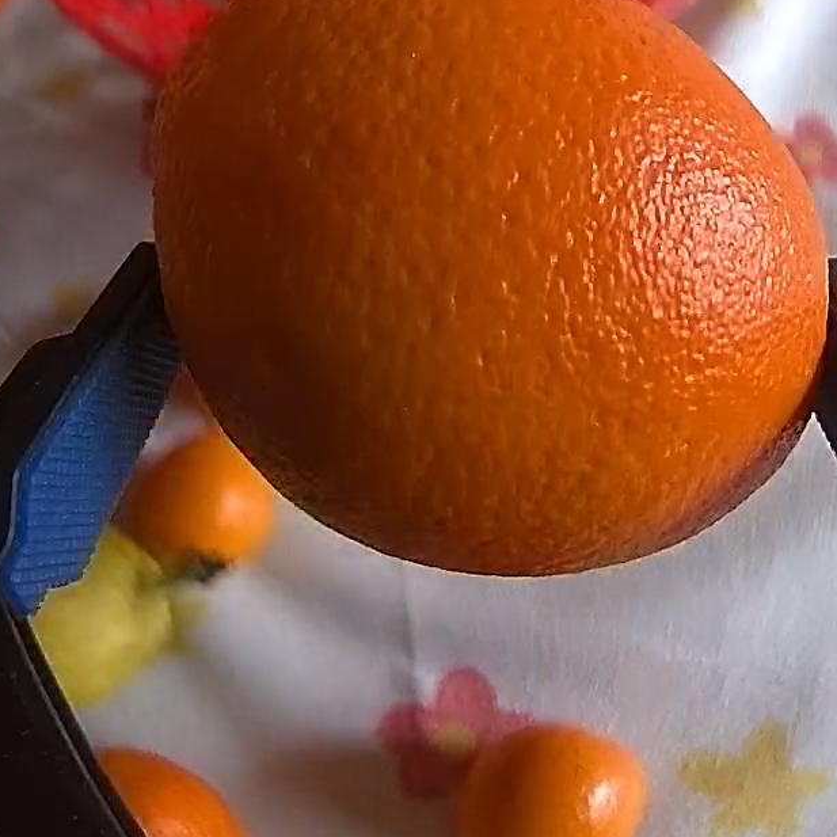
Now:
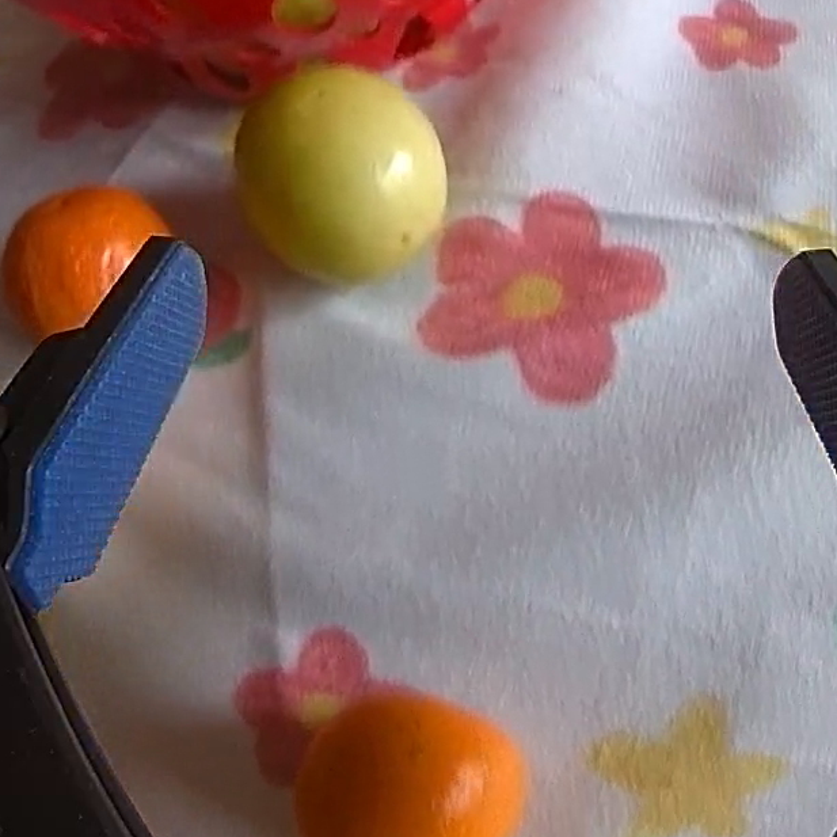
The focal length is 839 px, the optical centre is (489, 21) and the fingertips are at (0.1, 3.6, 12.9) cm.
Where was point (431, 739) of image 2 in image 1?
[585, 761]
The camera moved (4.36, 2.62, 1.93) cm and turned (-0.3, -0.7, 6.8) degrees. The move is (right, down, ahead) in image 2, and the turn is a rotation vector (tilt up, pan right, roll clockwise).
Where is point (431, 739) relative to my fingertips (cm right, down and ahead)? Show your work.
Match in image 1: (585, 761)
Lens distortion: too large to triangulate
Estimated depth ≈ 9.0 cm
Right of the camera ≈ -0.9 cm
Down from the camera ≈ 10.7 cm
From the fingertips = (right, down, depth) − fingertips = (-0.9, 10.7, 9.0) − (0.1, 3.6, 12.9) = (-1.0, 7.1, -3.9) cm
Between the fingers? no
